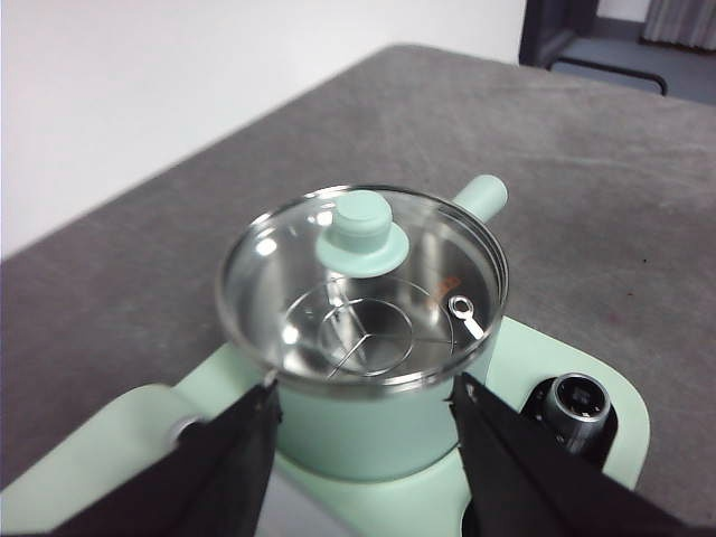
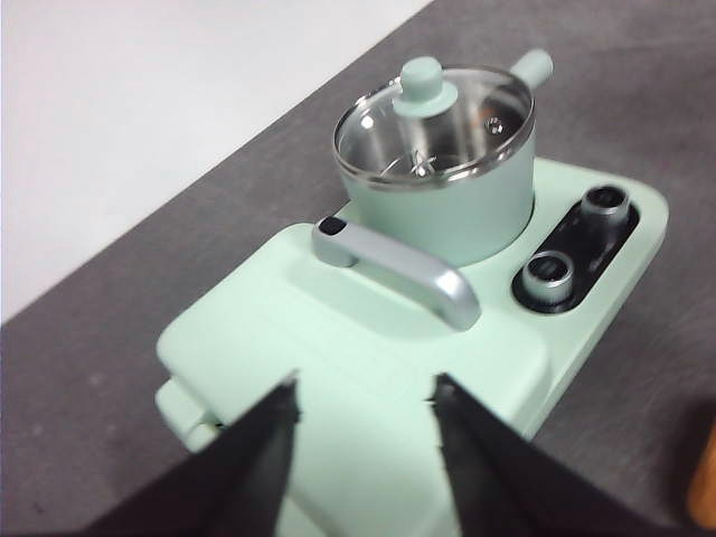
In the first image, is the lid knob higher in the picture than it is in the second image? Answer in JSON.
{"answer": "no"}

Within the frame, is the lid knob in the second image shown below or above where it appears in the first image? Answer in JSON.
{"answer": "above"}

